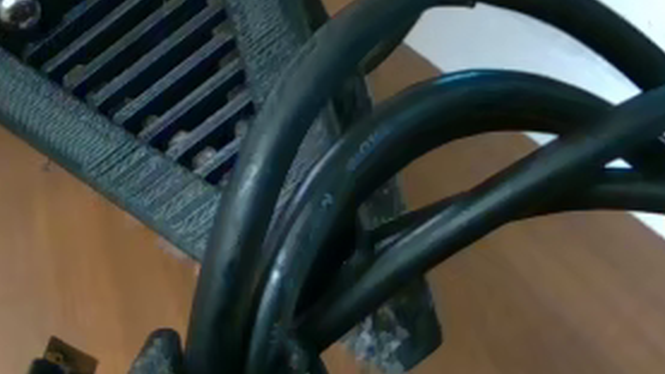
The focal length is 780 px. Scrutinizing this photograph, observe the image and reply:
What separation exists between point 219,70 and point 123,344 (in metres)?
0.490

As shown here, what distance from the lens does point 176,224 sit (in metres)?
0.115

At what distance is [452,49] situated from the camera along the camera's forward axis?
999mm

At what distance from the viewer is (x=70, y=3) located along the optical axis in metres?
0.120

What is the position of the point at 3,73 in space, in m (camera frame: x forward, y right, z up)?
(0.115, -0.051, 0.017)

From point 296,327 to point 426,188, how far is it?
695 mm

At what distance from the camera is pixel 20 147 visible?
80.1 centimetres

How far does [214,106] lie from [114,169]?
0.018 m

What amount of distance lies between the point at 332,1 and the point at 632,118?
3.372 feet

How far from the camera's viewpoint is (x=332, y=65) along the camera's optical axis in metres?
0.097

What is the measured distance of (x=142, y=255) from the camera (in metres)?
0.657

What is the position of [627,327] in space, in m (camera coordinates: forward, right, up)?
(0.628, 0.217, -0.103)

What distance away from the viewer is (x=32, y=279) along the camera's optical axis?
0.622m

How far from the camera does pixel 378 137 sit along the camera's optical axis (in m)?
0.101

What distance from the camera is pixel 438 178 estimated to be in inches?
31.53

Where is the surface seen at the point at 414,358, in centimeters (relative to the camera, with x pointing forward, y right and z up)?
(18.1, 1.7, -3.8)
